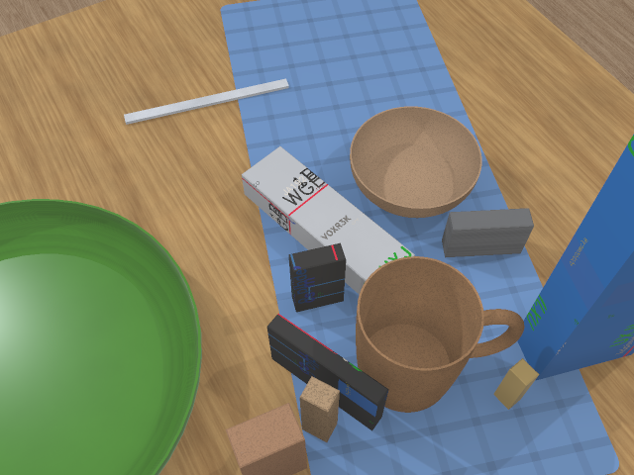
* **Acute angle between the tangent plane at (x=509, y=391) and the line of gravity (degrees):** 0°
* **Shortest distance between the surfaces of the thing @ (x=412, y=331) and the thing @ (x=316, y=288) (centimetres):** 3.1 centimeters
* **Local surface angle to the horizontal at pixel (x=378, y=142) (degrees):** 46°
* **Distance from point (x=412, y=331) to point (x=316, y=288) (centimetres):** 8.1 centimeters
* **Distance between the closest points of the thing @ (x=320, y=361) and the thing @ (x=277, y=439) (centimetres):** 3.5 centimeters
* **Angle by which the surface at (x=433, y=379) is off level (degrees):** 89°
